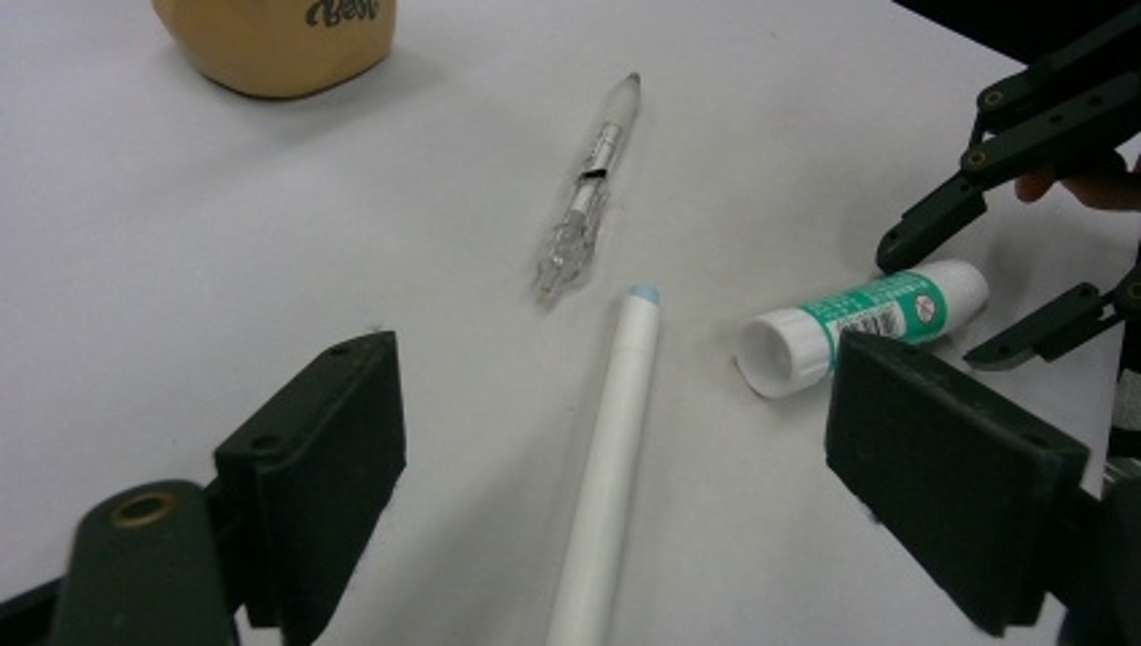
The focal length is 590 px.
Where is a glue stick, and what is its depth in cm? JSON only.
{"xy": [921, 302], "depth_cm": 19.1}
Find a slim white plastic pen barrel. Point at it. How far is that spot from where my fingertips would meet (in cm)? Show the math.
Where the fingertips would meet: at (620, 362), depth ≈ 11.4 cm
Slim white plastic pen barrel: at (585, 598), depth ≈ 13.0 cm
Ahead = object depth − fingertip depth = 13.0 − 11.4 = 1.6 cm
Right of the fingertips ≈ -0.6 cm
Down from the fingertips ≈ 5.4 cm
Distance = √(ahead² + right² + down²) = √(1.6² + (-0.6)² + 5.4²) = 5.7 cm
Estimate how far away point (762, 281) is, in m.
0.22
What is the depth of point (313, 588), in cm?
6.8
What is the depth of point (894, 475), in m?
0.08
